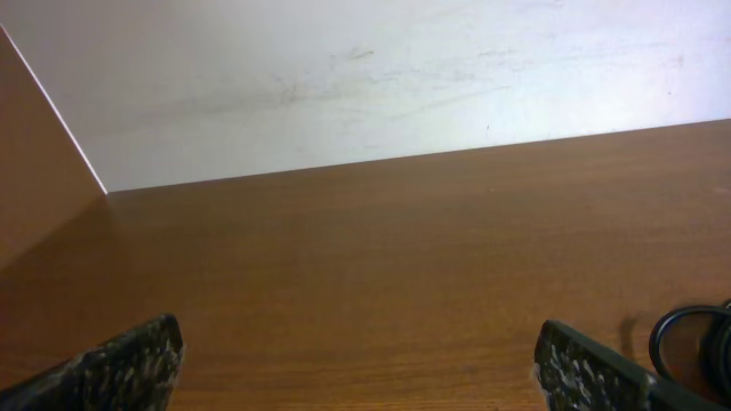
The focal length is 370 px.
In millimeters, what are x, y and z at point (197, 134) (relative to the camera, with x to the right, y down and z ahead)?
(-287, -122, 627)

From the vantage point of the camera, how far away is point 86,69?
0.582 metres

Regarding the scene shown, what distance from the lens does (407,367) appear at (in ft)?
0.919

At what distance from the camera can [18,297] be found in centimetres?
44.2

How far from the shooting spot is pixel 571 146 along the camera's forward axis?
1.840 feet

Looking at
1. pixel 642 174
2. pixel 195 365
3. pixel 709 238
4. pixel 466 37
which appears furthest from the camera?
pixel 466 37

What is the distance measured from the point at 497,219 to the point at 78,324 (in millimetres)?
465

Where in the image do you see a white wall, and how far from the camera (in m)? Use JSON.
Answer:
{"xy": [342, 79], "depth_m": 0.568}

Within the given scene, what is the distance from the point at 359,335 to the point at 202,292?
7.44 inches

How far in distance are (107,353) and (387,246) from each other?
0.355 m

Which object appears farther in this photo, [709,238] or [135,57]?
[135,57]

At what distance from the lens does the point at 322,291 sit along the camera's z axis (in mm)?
369

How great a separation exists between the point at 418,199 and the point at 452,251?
0.403ft

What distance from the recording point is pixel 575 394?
0.082 m

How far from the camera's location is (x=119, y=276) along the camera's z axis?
0.448 m

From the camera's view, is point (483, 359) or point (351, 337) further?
point (351, 337)

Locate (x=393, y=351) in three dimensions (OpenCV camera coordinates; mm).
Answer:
(22, 116, 295)

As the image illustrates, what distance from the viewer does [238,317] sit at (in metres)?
0.355
